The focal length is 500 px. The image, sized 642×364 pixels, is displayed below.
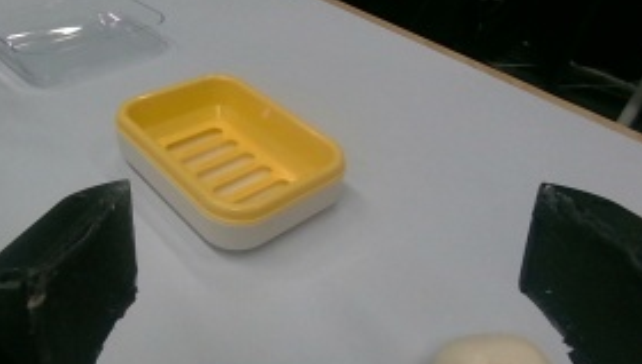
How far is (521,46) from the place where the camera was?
1931 millimetres

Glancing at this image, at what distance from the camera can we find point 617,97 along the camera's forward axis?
1.836 metres

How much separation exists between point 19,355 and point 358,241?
0.786ft

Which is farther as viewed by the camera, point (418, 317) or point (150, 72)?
point (150, 72)

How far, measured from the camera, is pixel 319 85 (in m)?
0.433

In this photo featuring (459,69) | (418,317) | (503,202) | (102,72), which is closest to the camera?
(418,317)

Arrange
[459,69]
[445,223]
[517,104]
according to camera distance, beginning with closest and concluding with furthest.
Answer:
1. [445,223]
2. [517,104]
3. [459,69]

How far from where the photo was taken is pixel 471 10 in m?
1.948

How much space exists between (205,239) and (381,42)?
33.0cm

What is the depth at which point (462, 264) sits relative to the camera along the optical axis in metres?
0.289

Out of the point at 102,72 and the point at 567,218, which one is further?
the point at 102,72

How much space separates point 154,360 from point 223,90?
194mm

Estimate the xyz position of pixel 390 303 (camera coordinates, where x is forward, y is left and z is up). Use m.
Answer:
(0.260, -0.035, -0.063)

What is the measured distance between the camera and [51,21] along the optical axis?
46.5cm

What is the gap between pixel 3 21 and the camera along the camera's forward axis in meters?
0.452

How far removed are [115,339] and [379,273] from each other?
0.138m

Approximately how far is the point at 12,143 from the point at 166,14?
0.251 meters

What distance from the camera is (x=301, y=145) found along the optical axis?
0.311 metres

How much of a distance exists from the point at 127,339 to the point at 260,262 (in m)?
0.079

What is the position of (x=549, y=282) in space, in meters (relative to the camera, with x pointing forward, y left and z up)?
(0.087, -0.038, -0.017)

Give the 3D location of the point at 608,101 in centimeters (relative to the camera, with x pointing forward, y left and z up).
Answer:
(182.9, -100.1, 28.1)

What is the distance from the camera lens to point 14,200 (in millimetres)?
276
